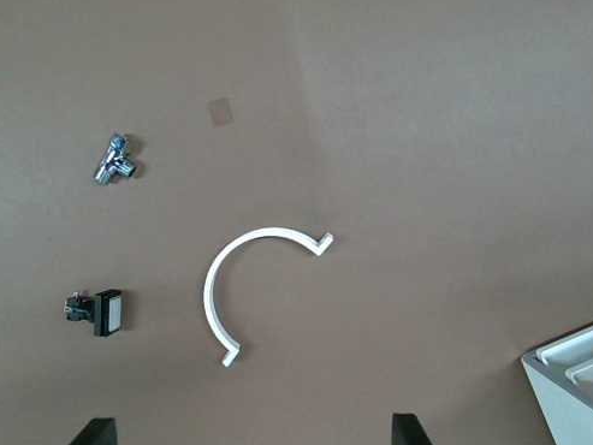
Operator: What's the depth to the spot at pixel (65, 98)?
Robot: About 21.3 inches
Operator: Can you tell if the spot at pixel (108, 82) is more than 38 inches away from the camera? Yes or no?
Robot: No
Operator: Along the viewing direction, how far away is the spot at pixel (289, 126)?
Robot: About 21.6 inches
Operator: what is distance of the spot at pixel (41, 51) to the camera
Robot: About 21.1 inches
Operator: the depth at the spot at pixel (236, 403)?
Robot: About 22.4 inches
Operator: Where along the depth axis is the spot at pixel (161, 312), counting from the camera?
Robot: About 22.0 inches
Operator: Say the depth of the spot at pixel (165, 47).
Robot: About 21.3 inches
Operator: distance from the spot at pixel (65, 98) to the spot at pixel (161, 312)?
Robot: About 10.8 inches
